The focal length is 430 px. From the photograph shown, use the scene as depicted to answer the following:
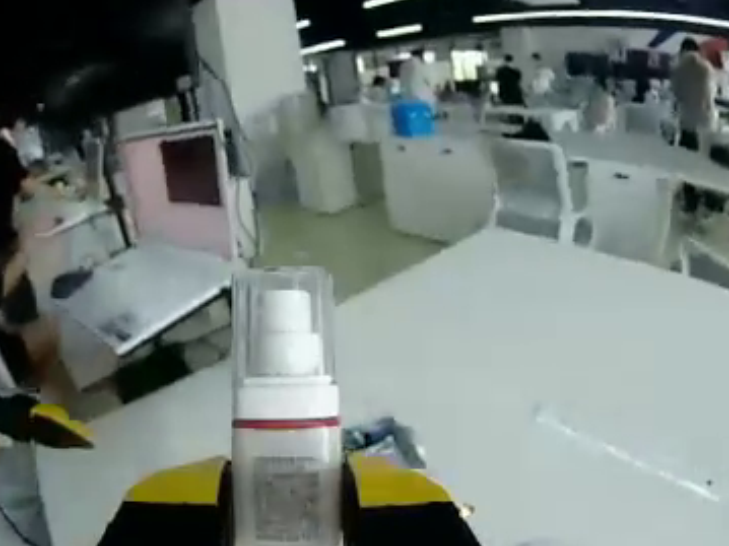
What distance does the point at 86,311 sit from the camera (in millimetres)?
623

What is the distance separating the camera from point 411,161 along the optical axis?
2.914 m

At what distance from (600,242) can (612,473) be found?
6.638 feet

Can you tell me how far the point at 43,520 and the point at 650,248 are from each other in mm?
2603

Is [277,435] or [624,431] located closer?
[277,435]

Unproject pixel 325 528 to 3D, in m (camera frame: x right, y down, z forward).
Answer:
(-0.007, 0.065, 0.096)

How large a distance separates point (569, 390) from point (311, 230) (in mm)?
3098

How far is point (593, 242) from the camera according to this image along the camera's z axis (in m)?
2.129

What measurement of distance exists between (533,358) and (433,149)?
232.9 cm

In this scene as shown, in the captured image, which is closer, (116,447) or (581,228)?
(116,447)

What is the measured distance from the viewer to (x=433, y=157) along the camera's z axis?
2767mm

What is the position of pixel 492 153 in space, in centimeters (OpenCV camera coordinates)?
(64.1, -57.7, 199.4)

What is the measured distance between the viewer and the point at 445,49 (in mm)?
5136

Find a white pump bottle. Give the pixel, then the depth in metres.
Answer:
(287,478), 0.096 metres

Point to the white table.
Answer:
[703, 396]

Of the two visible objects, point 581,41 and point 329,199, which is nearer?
point 329,199

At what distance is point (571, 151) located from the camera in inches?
88.82

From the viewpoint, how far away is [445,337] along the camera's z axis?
0.709 meters

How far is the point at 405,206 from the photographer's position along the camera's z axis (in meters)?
3.119
